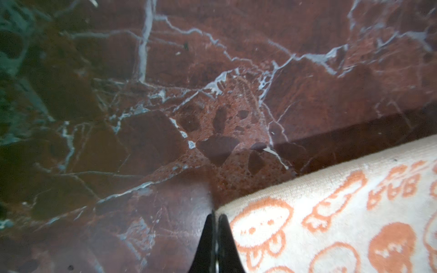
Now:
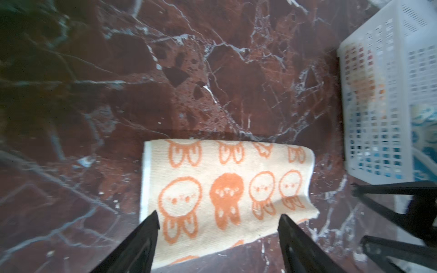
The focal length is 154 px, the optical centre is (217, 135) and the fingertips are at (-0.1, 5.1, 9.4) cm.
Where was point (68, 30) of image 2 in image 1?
[73, 139]
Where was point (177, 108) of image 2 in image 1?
[228, 195]
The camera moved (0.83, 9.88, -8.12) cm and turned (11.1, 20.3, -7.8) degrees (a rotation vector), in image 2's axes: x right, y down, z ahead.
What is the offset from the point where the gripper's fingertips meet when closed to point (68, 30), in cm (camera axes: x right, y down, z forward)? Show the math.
Same point in image 1: (73, 139)
Lens distortion: small
Without the rotation = (73, 139) rotated by (-11.1, -20.3, 7.8) degrees = (-96, 144)
Shift in x = -96 - 68 = -164 px
Pixels from centre = -96 - 217 = -313 px
Depth = (focal length * move right - pixels from centre * move ahead) / shift = (154 * 0.83 - (-313) * (-8.12)) / (-164) = (127.82 - 2541.56) / (-164) = -2413.74 / (-164) = 14.7 cm
Right of the camera ≈ -14.3 cm
Down from the camera ≈ -9.5 cm
Offset = (right, down, depth) - fingertips = (-14.3, -9.5, 14.7) - (-0.1, 5.1, 9.4) = (-14.2, -14.6, 5.3) cm
Between the fingers? no
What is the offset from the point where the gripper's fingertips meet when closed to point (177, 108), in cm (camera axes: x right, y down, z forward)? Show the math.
Same point in image 1: (228, 195)
Lens distortion: small
Without the rotation = (228, 195) rotated by (-11.1, -20.3, 7.8) degrees = (158, 234)
Shift in y = 234 - 108 = 126 px
Pixels from centre = 234 - 135 = 99 px
Depth = (focal length * move down - pixels from centre * move ahead) / shift = (154 * 9.88 - 99 * (-8.12)) / 126 = (1521.52 - (-803.88)) / 126 = 2325.4 / 126 = 18.5 cm
Right of the camera = (x - centre x) * depth / focal length = (177 - 217) * 18.5 / 154 = -4.8 cm
Down from the camera = (y - centre y) * depth / focal length = (108 - 135) * 18.5 / 154 = -3.2 cm
Offset = (right, down, depth) - fingertips = (-4.8, -3.2, 18.5) - (-0.1, 5.1, 9.4) = (-4.7, -8.3, 9.1) cm
Between the fingers? no
